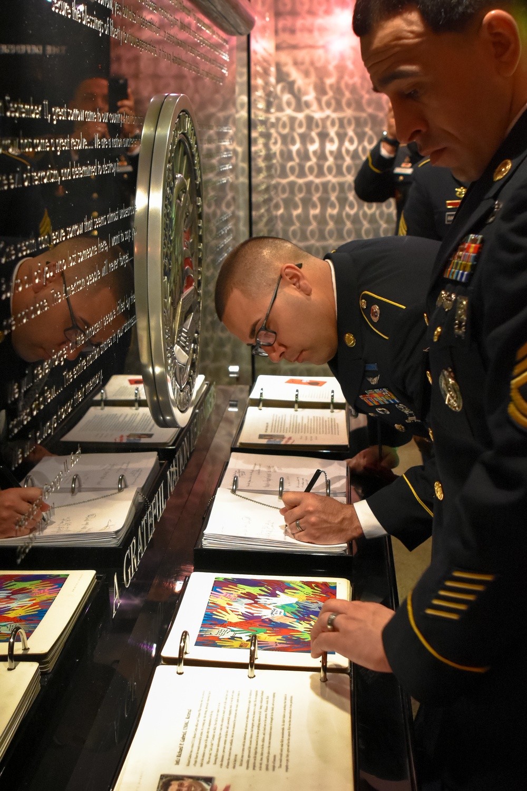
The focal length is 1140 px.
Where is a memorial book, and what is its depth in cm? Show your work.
Pixel: (250, 615)
Opposite edges: (172, 625), (349, 596)
Size in the image = √((349 - 172)² + (625 - 596)²) = 179 px
Actual size ≈ 26.2 cm
Distance from the camera = focal length × actual size / size in the image = 1140 × 26.2 / 179 = 166.9 cm
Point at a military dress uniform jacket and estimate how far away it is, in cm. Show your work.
Pixel: (388, 362)
Opposite edges: (373, 239), (409, 547)
Size in the image = √((409 - 373)² + (547 - 239)²) = 310 px
Actual size ≈ 58.5 cm
Distance from the camera = focal length × actual size / size in the image = 1140 × 58.5 / 310 = 215.1 cm
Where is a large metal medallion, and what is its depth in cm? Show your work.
Pixel: (170, 257)
Opposite edges: (170, 93), (170, 425)
Size in the image = 425 - 93 = 332 px
Actual size ≈ 54.8 cm
Distance from the camera = focal length × actual size / size in the image = 1140 × 54.8 / 332 = 188.2 cm
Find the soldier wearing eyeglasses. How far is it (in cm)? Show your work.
Pixel: (355, 350)
Opposite edges: (291, 243), (410, 547)
Size in the image = √((410 - 291)² + (547 - 243)²) = 326 px
Actual size ≈ 62.6 cm
Distance from the camera = focal length × actual size / size in the image = 1140 × 62.6 / 326 = 218.9 cm
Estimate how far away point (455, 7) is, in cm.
128.4
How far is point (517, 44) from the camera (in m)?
1.280
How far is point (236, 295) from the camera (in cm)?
220.1
